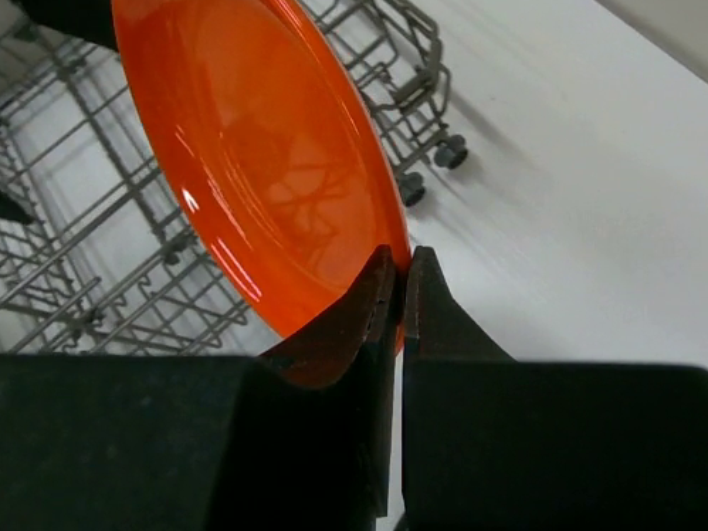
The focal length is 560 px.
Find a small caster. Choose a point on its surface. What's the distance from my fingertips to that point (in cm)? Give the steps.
Where the fingertips would meet: at (406, 259), depth ~ 14.9 cm
Small caster: at (451, 152), depth ~ 50.6 cm
Ahead = object depth - fingertip depth = 50.6 - 14.9 = 35.7 cm
Right of the fingertips ~ 2.7 cm
Down from the fingertips ~ -5.1 cm
Total distance = sqrt(ahead**2 + right**2 + down**2) = sqrt(35.7**2 + 2.7**2 + (-5.1)**2) = 36.2 cm
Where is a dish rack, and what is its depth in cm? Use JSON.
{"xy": [129, 233], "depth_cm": 58.1}
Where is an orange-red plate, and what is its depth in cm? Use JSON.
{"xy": [253, 114], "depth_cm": 19.7}
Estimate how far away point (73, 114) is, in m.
0.654
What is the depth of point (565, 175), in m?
0.518
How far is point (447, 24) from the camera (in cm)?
60.1
